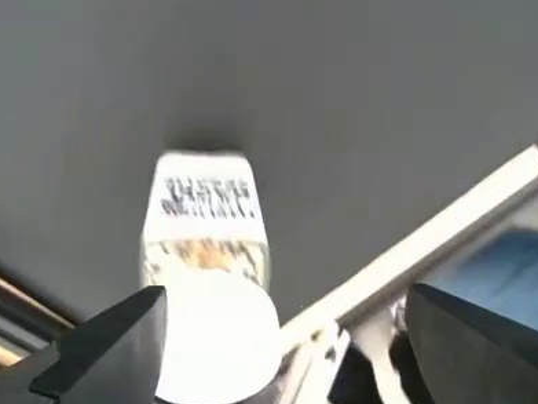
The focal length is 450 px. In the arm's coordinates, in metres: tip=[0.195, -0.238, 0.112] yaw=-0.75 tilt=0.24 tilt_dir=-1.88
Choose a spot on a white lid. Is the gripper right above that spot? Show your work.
White lid: pixel (211, 338)
Where the gripper would land: (236, 136)
Offset right in the image: about -0.017 m
Offset up in the image: about -0.021 m
Image right, in the arm's axes = (cos(yaw), sin(yaw)) = (cos(-0.75), sin(-0.75)) = (0.732, -0.682)
Image up, in the arm's axes = (-sin(yaw), cos(yaw)) = (0.682, 0.732)
Move = offset right * image right + offset up * image up = -0.017 * (0.732, -0.682) + (-0.021) * (0.682, 0.732) = (-0.027, -0.004) m
Goal = tip + move = (0.195, -0.238) + (-0.027, -0.004) = (0.168, -0.242) m
Length of the move = sqrt((-0.027)^2 + (-0.004)^2) = 0.027 m
Lined up (within 0.02 m)? 0.027 >= 0.02, so no
